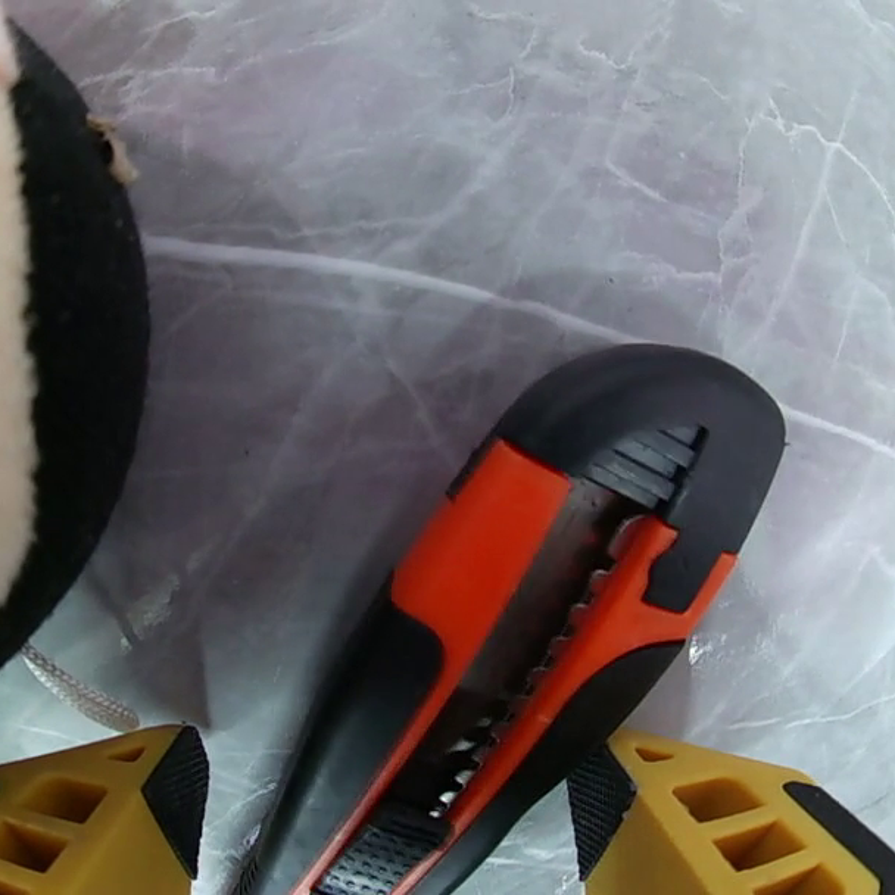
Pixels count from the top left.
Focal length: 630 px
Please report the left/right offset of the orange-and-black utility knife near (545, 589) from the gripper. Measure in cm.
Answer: right 2.0
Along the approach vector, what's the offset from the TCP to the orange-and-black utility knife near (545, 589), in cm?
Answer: 0.6
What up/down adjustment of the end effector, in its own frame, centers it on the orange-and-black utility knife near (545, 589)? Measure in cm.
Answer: up 3.0
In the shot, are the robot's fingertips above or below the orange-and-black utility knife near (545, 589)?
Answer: below
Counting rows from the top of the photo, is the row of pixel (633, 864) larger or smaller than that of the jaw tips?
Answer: larger
